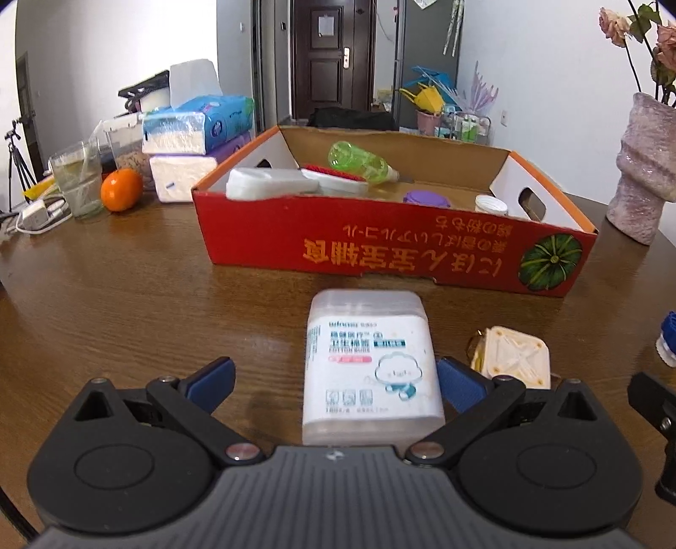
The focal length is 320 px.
<question>Say the depth of point (112, 357). I need it in cm. Leave out the unit.</question>
<answer>17.7</answer>
<question>what is the distance from camera to point (428, 267) minus the distance to the cream plug adapter at (511, 357)
I need it in cm. Leave out the unit.</question>
<answer>8.3</answer>
<question>From the camera, how far is the white cap at (490, 204) (cm)? Leave out the unit.</question>
<answer>33.2</answer>
<question>which one closer to camera, the red cardboard box at (393, 253) or the white-and-red brush at (292, 183)?</question>
<answer>white-and-red brush</answer>
<question>Depth of the green bottle at (359, 162) from the viewer (cm)? Leave out the unit.</question>
<answer>31.0</answer>
<question>Measure the white cap at (490, 204) to the red cardboard box at (393, 253), straight line. I need it in cm. Leave out the unit.</question>
<answer>18.9</answer>
